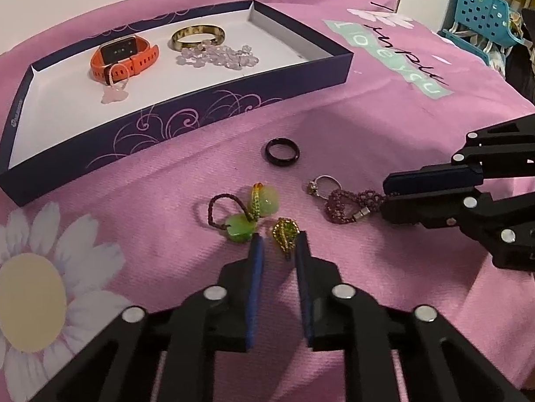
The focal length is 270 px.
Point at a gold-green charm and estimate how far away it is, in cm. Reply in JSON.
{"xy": [285, 233], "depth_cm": 13.4}
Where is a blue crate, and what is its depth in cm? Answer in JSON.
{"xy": [479, 16], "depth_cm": 62.1}
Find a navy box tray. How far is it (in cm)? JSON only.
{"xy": [171, 120], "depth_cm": 16.3}
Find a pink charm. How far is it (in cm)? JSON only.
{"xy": [114, 94], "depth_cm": 19.3}
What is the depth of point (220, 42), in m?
0.267
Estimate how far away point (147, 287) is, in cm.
11.0
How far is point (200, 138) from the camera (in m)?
0.176
